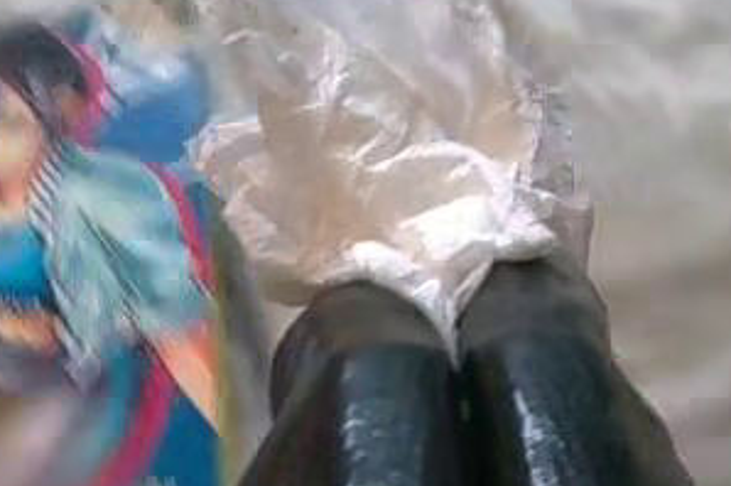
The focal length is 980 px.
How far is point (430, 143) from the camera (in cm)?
10.7
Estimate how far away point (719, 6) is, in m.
0.290
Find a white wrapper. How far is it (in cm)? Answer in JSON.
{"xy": [396, 163], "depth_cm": 10.4}
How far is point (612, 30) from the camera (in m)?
0.287
